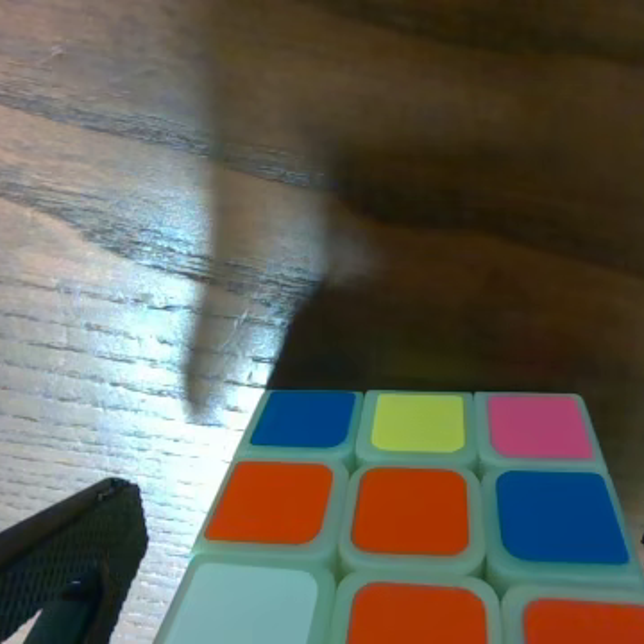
Prompt: How far are the pincers' tips from the bright puzzle cube seen at <428, 492>, in centimetres?
Response: 2.1 cm

